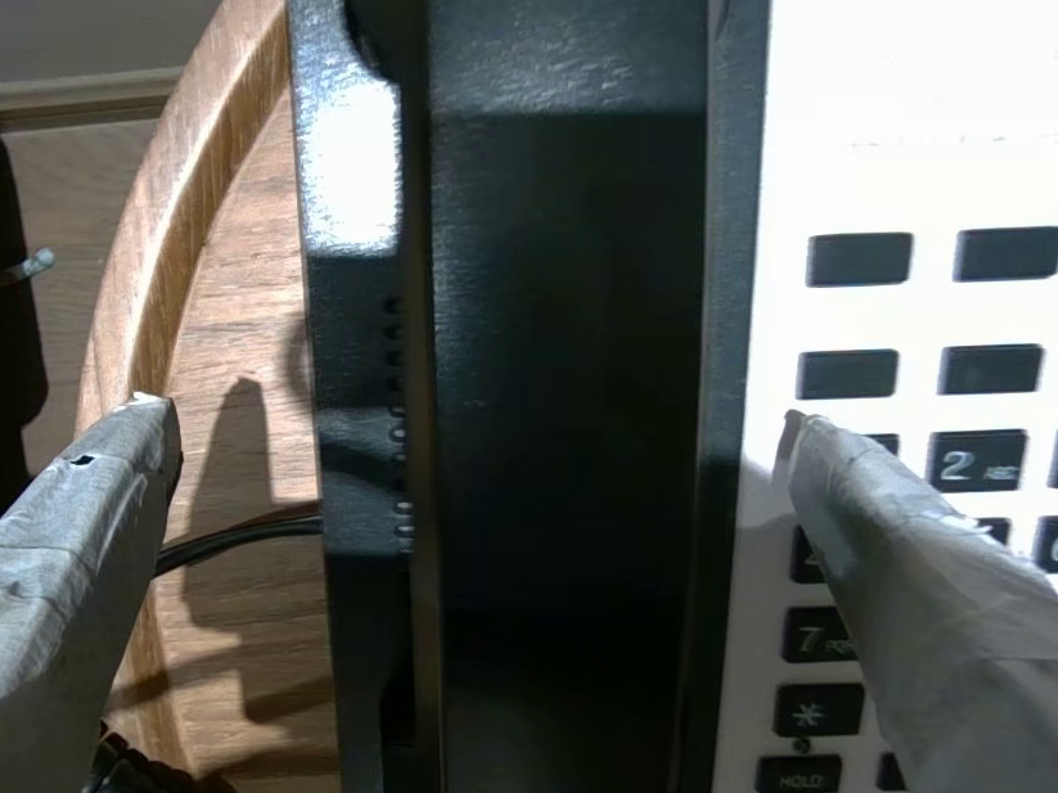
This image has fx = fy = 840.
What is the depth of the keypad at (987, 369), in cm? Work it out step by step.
Real size ~ 1.5 cm
Edge pixels: (941, 371), (1040, 368)
Size in pixels = sqrt((1040 - 941)**2 + (371 - 368)**2) = 99 px
Distance = focal length * real size / size in pixels = 840 * 1.5 / 99 = 12.7 cm
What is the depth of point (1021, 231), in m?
0.127
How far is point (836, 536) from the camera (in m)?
0.096
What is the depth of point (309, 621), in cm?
18.4
